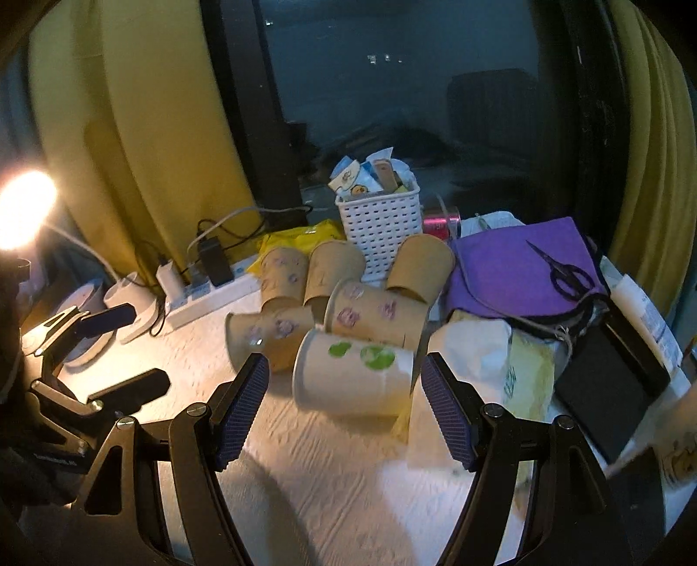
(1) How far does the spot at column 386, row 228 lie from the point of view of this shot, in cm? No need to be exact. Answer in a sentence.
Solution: The estimated depth of the spot at column 386, row 228 from the camera is 32 centimetres.
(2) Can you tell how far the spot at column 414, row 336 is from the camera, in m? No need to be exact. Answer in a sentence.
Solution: The camera sees the spot at column 414, row 336 at a depth of 0.21 metres.
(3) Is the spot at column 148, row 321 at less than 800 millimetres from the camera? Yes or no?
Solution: yes
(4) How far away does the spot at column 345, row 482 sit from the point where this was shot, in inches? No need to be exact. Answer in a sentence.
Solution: The estimated depth of the spot at column 345, row 482 from the camera is 6 inches.
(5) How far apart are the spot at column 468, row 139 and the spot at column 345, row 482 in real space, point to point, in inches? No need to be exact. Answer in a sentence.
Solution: The vector from the spot at column 468, row 139 to the spot at column 345, row 482 has a length of 26 inches.
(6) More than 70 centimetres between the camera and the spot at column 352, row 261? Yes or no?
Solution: no
